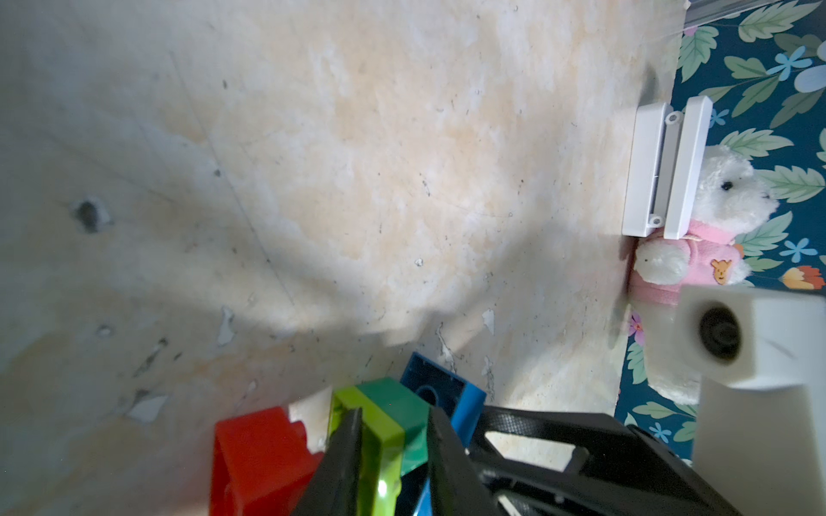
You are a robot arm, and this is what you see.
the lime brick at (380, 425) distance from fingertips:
6 millimeters.
